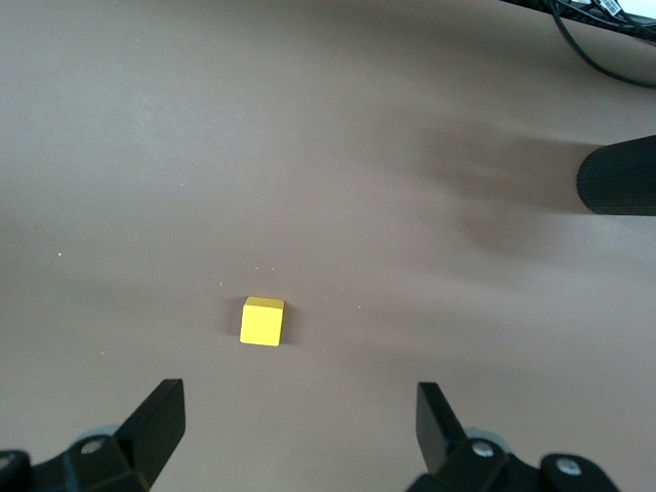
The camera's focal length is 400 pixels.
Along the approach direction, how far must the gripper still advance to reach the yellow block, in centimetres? 32.2
